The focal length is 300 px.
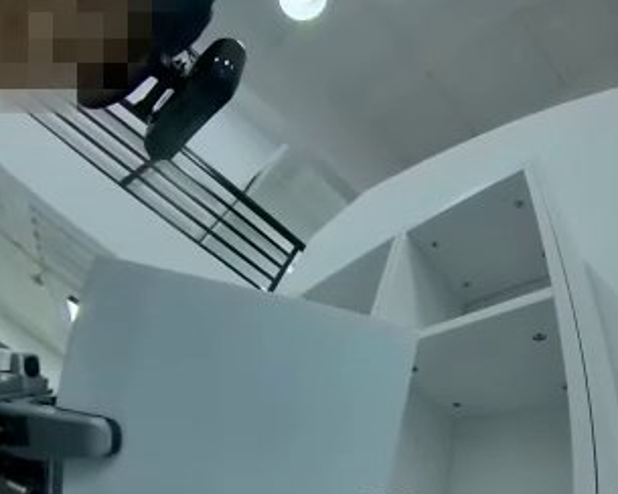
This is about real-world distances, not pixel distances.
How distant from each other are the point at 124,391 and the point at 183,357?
0.048 meters

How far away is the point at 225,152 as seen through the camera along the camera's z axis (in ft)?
11.822

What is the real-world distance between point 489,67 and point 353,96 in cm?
180.5

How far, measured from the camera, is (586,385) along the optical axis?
150 millimetres

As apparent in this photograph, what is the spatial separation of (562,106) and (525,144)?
0.333m

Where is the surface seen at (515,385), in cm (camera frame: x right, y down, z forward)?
(28.1, 17.9, 32.4)

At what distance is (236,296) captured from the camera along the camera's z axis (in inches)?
8.27

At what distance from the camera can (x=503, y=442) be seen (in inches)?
13.24

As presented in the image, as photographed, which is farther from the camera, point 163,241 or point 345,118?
point 345,118

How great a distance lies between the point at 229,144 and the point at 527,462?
390.5 cm

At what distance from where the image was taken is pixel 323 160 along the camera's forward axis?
3.987 m

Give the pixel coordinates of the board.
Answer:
[227,409]

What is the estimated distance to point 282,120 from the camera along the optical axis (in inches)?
155.07

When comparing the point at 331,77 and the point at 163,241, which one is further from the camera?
the point at 331,77

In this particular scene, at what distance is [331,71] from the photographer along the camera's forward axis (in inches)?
166.61

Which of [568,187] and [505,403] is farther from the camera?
[568,187]

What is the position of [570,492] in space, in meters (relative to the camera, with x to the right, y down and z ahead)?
(0.319, 0.292, 0.204)

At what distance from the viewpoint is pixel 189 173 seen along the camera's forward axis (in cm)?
298.2
